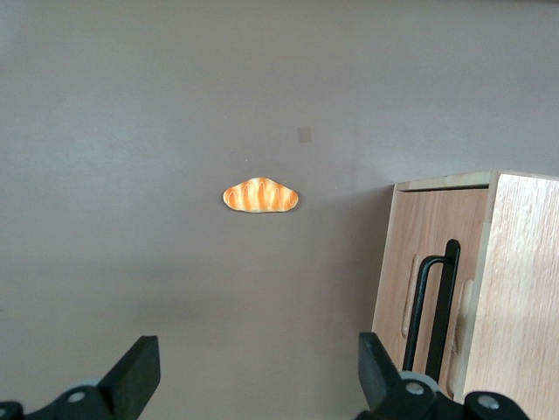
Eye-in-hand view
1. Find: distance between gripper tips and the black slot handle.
28.4 centimetres
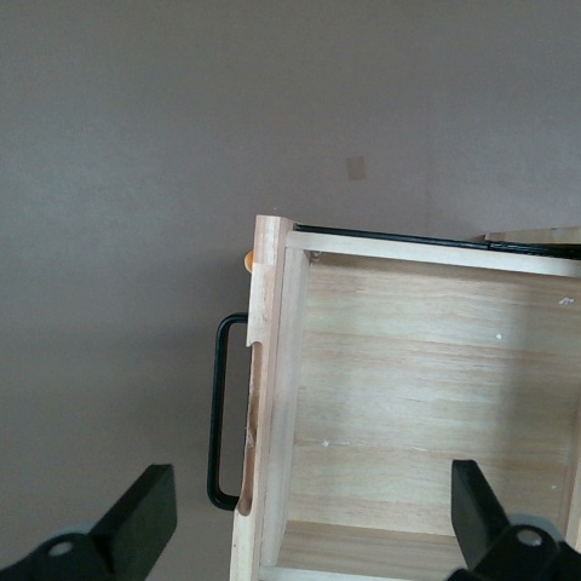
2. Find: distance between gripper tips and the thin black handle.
27.3 centimetres
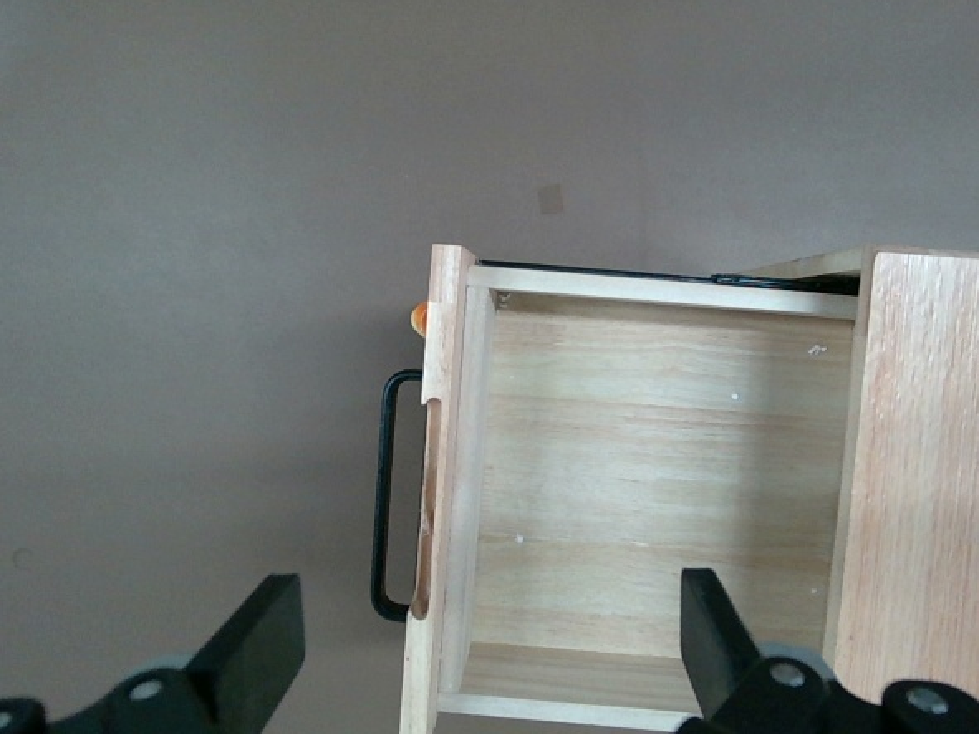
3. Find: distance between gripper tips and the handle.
30.0 centimetres
